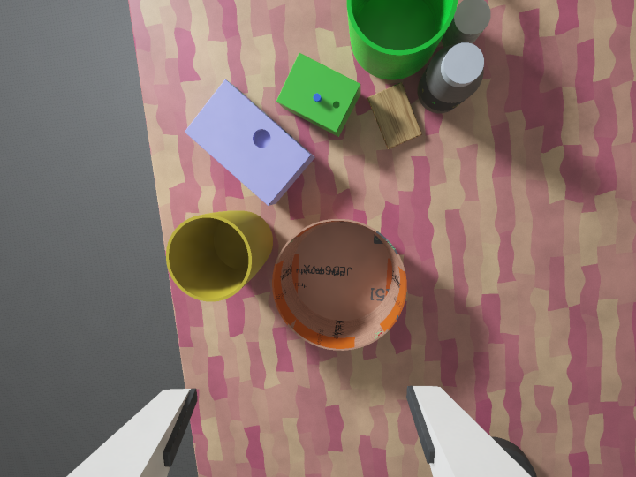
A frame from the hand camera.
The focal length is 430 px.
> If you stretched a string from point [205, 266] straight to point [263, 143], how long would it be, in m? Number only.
0.134
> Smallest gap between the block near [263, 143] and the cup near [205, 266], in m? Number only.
0.019
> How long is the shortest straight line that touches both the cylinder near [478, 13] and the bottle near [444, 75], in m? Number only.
0.012
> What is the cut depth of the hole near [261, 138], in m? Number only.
0.008
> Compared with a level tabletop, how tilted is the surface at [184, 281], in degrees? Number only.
89
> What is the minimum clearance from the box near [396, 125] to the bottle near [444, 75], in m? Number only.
0.010
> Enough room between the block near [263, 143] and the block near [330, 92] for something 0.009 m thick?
yes
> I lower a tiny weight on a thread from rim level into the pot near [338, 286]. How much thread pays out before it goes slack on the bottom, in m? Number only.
0.060
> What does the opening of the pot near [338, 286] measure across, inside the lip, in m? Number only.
0.120
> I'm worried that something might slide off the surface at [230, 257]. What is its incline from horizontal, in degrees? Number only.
0
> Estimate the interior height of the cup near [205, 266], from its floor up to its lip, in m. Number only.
0.101
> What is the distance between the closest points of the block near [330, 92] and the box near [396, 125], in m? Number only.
0.008
